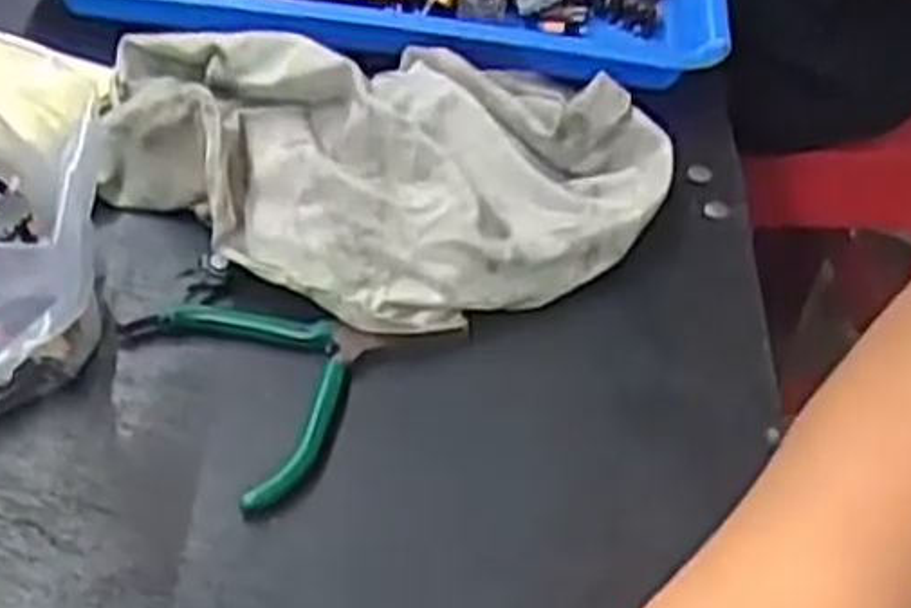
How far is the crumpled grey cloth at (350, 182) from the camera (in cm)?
50.4
